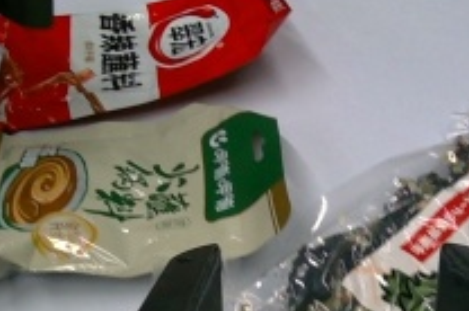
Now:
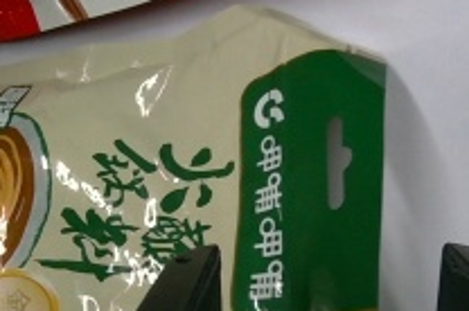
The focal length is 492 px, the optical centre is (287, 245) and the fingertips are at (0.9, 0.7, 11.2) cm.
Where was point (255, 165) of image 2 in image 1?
[212, 161]
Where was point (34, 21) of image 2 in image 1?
[68, 113]
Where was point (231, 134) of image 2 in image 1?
[195, 154]
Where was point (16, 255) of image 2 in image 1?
[69, 206]
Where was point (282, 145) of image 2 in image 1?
[228, 150]
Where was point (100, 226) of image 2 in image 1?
[119, 198]
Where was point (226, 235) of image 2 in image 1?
[198, 194]
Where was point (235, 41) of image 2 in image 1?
[195, 117]
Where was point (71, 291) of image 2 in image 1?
[104, 224]
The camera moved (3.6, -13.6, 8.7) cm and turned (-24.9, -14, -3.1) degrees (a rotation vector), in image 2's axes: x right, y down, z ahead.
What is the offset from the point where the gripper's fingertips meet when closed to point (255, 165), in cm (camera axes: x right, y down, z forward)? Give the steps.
Match in image 1: (212, 161)
Lens distortion: small
Without the rotation = (212, 161) rotated by (24.9, 14, 3.1) degrees = (344, -95)
Shift in y = -95 - 165 = -260 px
Pixels from centre = -95 - 245 = -340 px
Depth = (focal length * move down - pixels from centre * move ahead) / shift = (492 * (-13.6) - (-340) * 8.7) / (-260) = (-6691.2 - (-2958)) / (-260) = -3733.2 / (-260) = 14.4 cm
Right of the camera = (x - centre x) * depth / focal length = (255 - 287) * 14.4 / 492 = -0.9 cm
Down from the camera = (y - centre y) * depth / focal length = (165 - 245) * 14.4 / 492 = -2.3 cm
Offset = (right, down, depth) - fingertips = (-0.9, -2.3, 14.4) - (0.9, 0.7, 11.2) = (-1.8, -3.0, 3.2) cm
Between the fingers? no
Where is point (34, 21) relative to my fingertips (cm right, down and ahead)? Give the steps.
Match in image 1: (68, 113)
Lens distortion: small
Without the rotation = (68, 113) rotated by (24.9, 14, 3.1) degrees = (181, -153)
Shift in y = -153 - 21 = -174 px
Pixels from centre = -153 - 245 = -398 px
Depth = (focal length * move down - pixels from centre * move ahead) / shift = (492 * (-13.6) - (-398) * 8.7) / (-174) = (-6691.2 - (-3462.6)) / (-174) = -3228.6 / (-174) = 18.6 cm
Right of the camera ~ -9.7 cm
Down from the camera ~ -8.6 cm
Offset = (right, down, depth) - fingertips = (-9.7, -8.6, 18.6) - (0.9, 0.7, 11.2) = (-10.6, -9.3, 7.4) cm
Between the fingers? no
